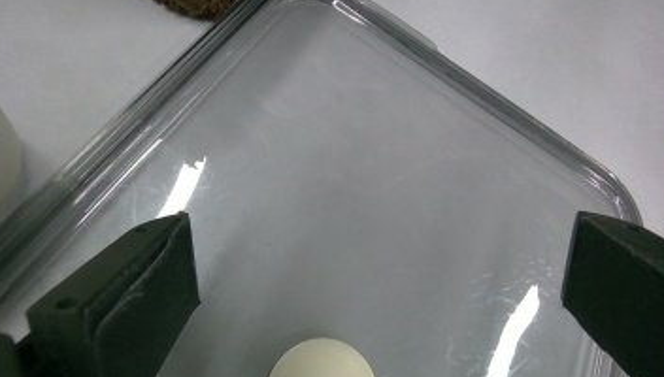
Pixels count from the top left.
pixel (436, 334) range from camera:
142 mm
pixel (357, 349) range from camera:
132 mm
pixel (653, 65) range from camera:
245 mm
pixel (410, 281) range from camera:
146 mm
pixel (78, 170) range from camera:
129 mm
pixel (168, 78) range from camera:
149 mm
